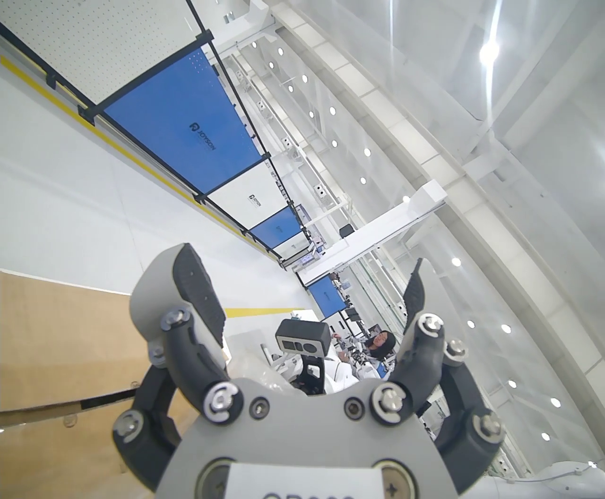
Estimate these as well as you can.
Q1. If I'm looking through this camera, how far away is point (434, 75)?
A1. Its depth is about 22.3 ft.

Q2. Which one's nearer, point (194, 184) or point (350, 119)?
A2. Point (194, 184), I think.

Q3. Which has more distance from the camera: point (271, 183) or point (488, 299)?
A3. Point (488, 299), it's more distant.

Q4. Which of these is closer to the viewer: point (462, 304) or point (356, 253)?
A4. That would be point (356, 253).

Q5. Estimate, in the real 3D scene, the distance from point (488, 299) to point (462, 304).
A5. I get 3.9 ft.

